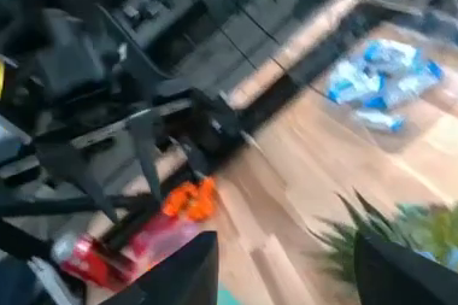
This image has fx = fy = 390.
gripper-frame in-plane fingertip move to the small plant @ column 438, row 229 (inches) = 5.4 right; 3.7 down
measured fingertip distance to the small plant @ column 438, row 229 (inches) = 9.9
